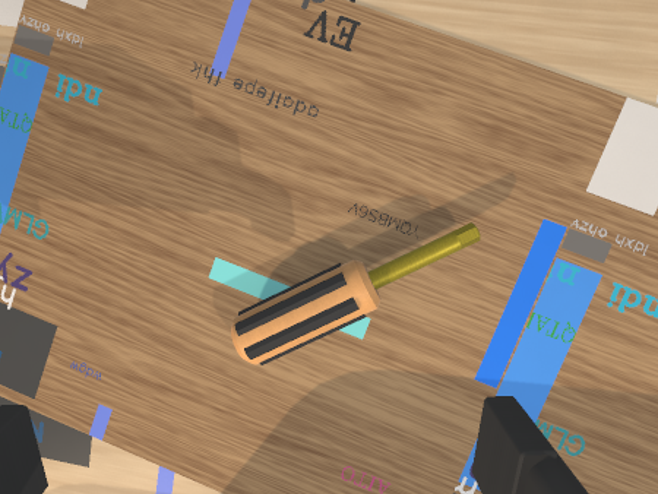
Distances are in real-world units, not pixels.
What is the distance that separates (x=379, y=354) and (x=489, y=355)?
0.181 ft

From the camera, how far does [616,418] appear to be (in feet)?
0.609

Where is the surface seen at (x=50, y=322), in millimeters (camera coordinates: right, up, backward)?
(-156, -42, -217)

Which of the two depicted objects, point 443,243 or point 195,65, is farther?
point 195,65

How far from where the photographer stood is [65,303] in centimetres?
21.5

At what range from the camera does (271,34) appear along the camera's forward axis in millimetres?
197

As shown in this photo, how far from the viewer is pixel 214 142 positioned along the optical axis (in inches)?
7.96

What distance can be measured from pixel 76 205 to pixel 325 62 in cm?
15.4

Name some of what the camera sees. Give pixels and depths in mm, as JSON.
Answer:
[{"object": "screwdriver", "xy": [331, 300], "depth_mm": 172}]

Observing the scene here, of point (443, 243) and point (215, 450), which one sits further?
point (215, 450)

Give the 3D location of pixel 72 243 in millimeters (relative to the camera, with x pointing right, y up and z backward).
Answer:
(-141, 2, -213)

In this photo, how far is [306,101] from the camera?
196mm

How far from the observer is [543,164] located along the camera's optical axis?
18.5 centimetres

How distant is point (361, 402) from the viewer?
0.654 feet

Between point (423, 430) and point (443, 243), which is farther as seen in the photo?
point (423, 430)

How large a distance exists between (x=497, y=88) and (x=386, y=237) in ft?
0.294

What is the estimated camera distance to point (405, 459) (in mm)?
198

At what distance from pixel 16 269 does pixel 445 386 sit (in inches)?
9.57
